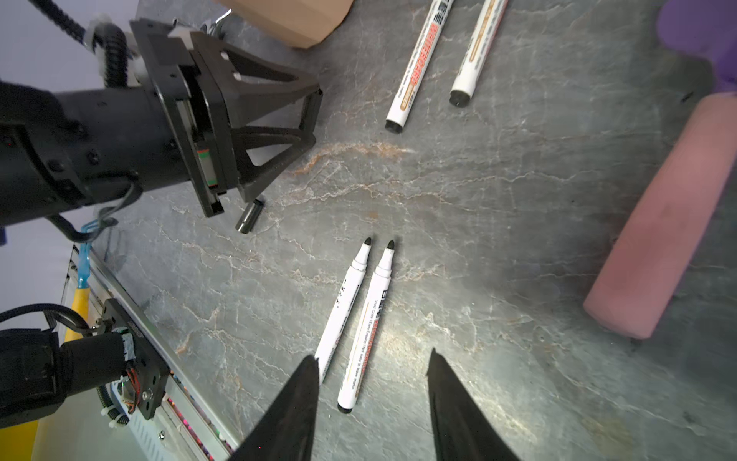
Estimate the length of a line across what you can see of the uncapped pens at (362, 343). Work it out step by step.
Actual size ~ 12.5 cm
Edges: (343, 412), (391, 240)
Size in the image = sqrt((391 - 343)**2 + (412 - 240)**2) = 179 px
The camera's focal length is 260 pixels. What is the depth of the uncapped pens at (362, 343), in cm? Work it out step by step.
Distance = focal length * actual size / size in the image = 260 * 12.5 / 179 = 18.2 cm
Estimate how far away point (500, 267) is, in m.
0.16
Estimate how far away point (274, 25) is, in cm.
21.0
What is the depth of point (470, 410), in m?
0.07
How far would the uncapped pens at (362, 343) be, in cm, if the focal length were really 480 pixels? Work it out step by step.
Distance = focal length * actual size / size in the image = 480 * 12.5 / 179 = 33.5 cm
